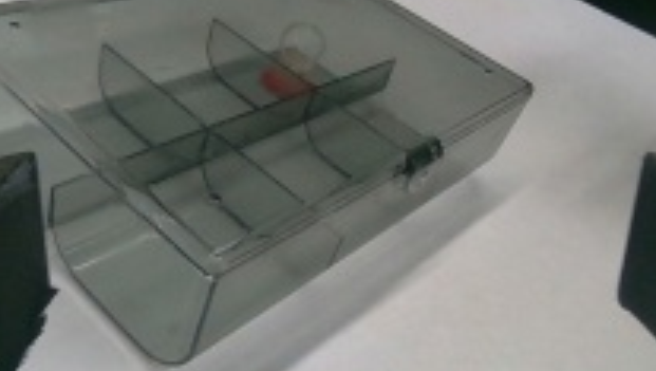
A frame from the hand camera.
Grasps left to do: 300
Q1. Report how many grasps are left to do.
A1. 300 grasps

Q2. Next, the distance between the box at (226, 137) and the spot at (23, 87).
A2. 8 cm.

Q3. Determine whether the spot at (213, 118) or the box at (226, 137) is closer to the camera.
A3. The box at (226, 137).

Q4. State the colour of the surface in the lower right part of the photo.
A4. The surface is white.

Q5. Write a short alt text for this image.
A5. A transparent grey plastic box with inner dividers sits on a white surface between dark gripper fingers.

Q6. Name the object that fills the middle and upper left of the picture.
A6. A see-through compartment box

